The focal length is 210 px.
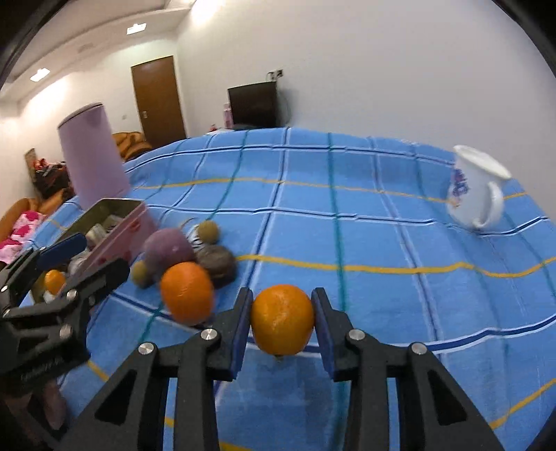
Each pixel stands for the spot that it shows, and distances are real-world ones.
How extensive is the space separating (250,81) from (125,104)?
114.70 inches

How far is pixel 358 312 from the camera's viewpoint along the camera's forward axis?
0.149m

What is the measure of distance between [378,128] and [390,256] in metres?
1.278

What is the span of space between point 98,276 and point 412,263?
0.254 m

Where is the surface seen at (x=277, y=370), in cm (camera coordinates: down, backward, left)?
(8.7, -12.1, 0.2)

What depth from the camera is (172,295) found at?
5.09 inches

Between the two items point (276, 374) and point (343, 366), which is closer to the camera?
point (343, 366)

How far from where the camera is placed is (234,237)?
0.229 metres

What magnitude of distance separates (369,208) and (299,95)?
1.621 m

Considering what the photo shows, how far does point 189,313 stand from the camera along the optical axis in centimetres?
12.9

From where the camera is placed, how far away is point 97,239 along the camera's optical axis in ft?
0.689

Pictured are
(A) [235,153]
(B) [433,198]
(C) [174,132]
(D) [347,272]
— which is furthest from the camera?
(C) [174,132]

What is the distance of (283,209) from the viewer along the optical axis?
262 millimetres

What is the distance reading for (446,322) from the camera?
0.415 ft

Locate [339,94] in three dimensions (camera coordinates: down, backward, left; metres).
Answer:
(-0.995, -1.185, -0.406)

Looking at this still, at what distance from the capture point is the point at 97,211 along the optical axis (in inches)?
10.36

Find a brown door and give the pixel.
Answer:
(158, 100)

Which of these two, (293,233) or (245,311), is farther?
(293,233)
